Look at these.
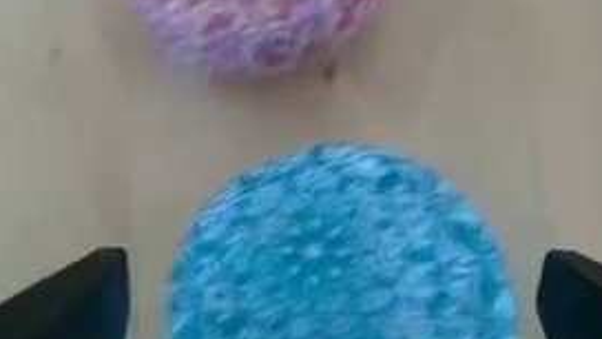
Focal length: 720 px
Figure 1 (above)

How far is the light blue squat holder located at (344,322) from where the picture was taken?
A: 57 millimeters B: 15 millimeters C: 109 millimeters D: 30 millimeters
C
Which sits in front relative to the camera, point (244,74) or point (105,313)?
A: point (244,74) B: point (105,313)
B
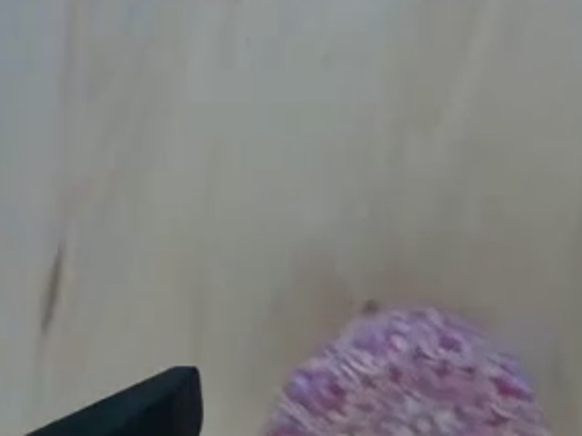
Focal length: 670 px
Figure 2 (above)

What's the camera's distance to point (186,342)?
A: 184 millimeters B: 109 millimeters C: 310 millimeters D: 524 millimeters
A
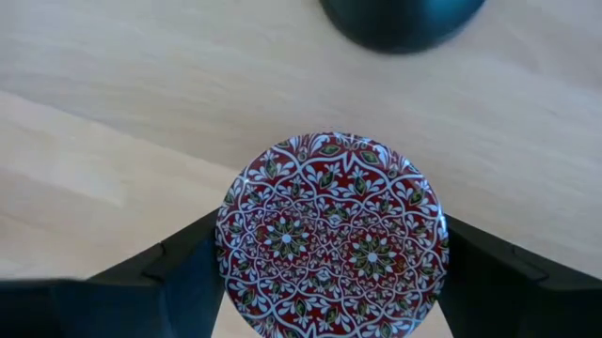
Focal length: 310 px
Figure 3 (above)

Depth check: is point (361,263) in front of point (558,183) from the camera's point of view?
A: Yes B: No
A
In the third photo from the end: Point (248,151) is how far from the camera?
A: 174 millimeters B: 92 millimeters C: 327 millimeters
A
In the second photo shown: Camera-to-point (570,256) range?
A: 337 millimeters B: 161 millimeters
B
